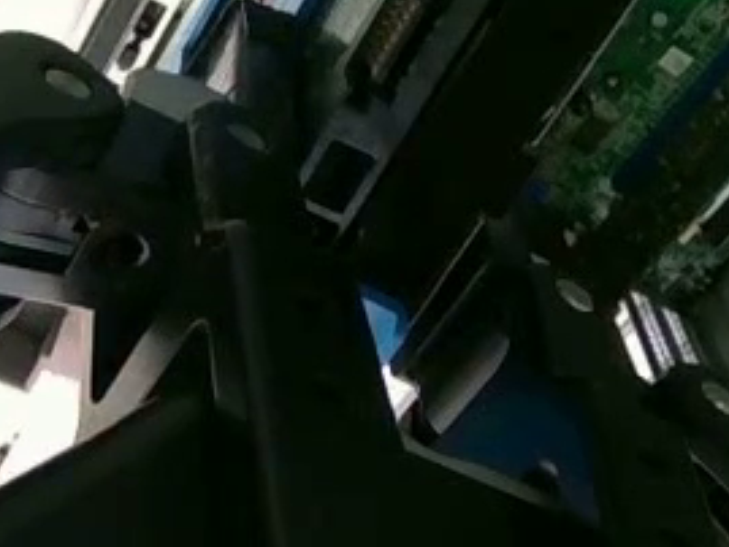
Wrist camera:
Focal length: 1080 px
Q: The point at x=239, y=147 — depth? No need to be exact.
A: 12 cm.
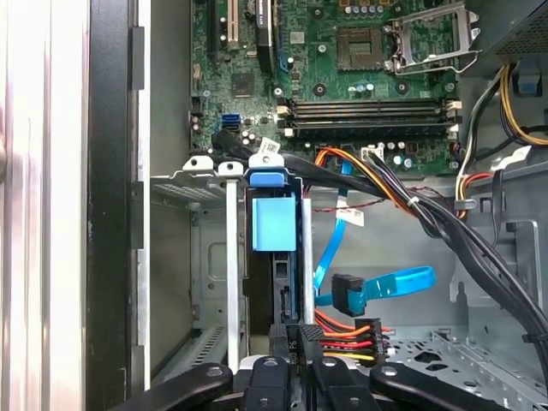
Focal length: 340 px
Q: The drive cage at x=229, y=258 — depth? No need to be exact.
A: 17 cm.
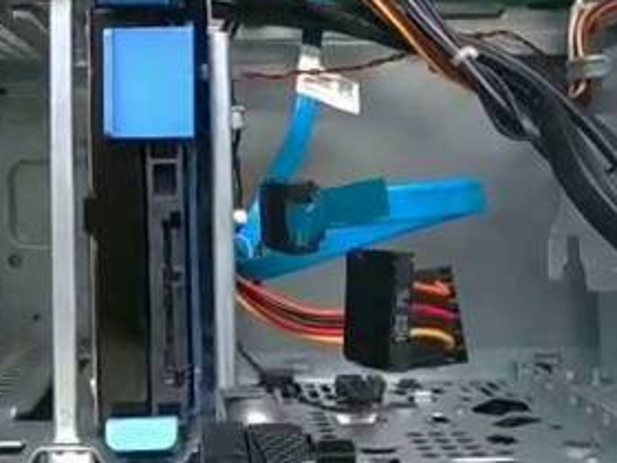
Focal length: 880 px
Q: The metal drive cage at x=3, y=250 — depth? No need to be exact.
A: 35 cm.
